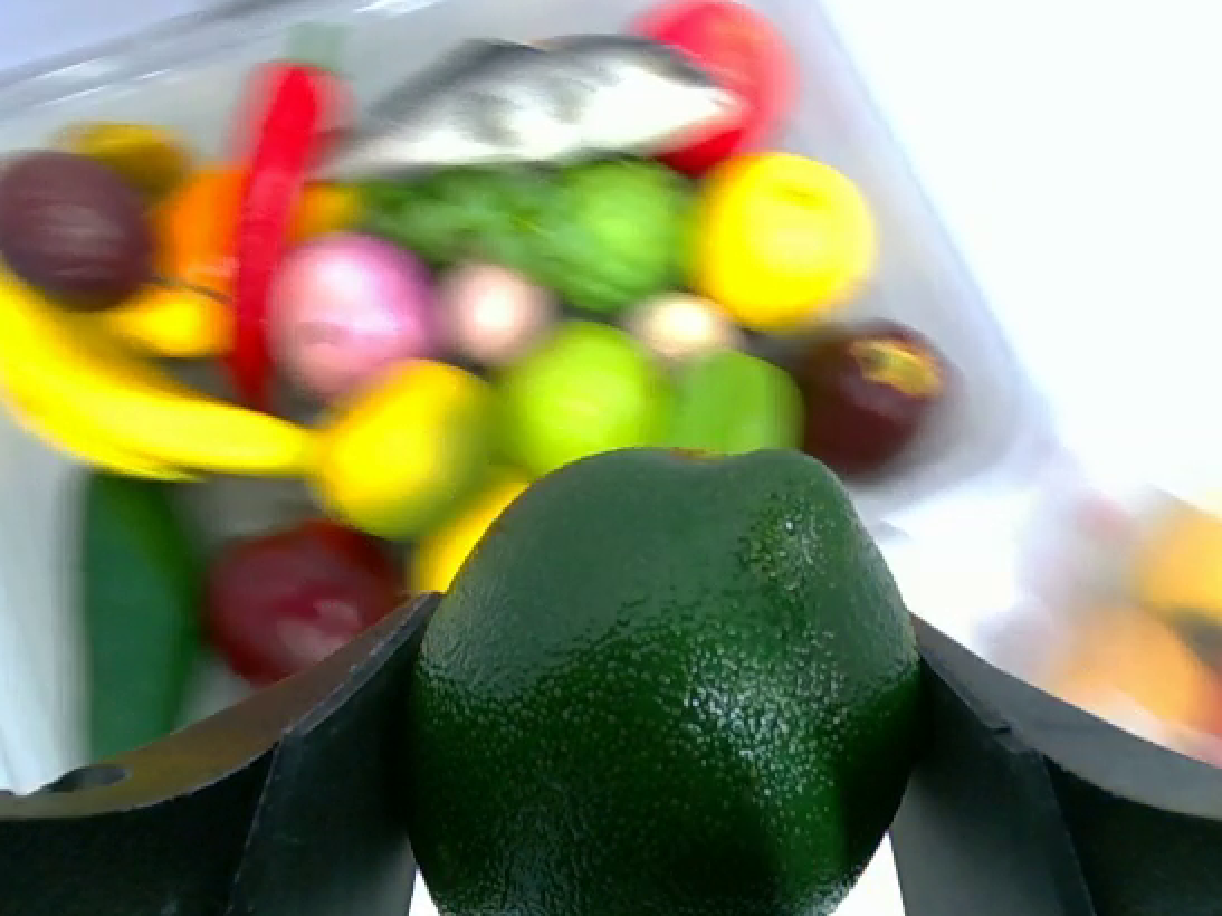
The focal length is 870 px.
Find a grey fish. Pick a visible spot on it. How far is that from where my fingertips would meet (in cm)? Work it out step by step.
Where the fingertips would meet: at (662, 622), depth ~ 14.9 cm
Grey fish: at (584, 97), depth ~ 36.4 cm
Forward = object depth - fingertip depth = 36.4 - 14.9 = 21.5 cm
Right of the fingertips ~ -3.6 cm
Down from the fingertips ~ -19.2 cm
Distance = sqrt(forward**2 + right**2 + down**2) = sqrt(21.5**2 + (-3.6)**2 + (-19.2)**2) = 29.0 cm
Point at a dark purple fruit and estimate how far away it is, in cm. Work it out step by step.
Position in the image: (68, 222)
Edge pixels: (70, 155), (70, 304)
Size in pixels = 304 - 155 = 149 px
Physical size ~ 5.6 cm
Distance = focal length * physical size / size in pixels = 870 * 5.6 / 149 = 32.7 cm
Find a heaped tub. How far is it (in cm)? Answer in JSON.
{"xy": [175, 77], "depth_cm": 36.7}
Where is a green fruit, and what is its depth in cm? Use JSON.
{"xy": [137, 550], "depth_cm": 34.9}
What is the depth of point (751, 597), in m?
0.103
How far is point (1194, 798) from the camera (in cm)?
3.3
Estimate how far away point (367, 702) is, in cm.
9.9
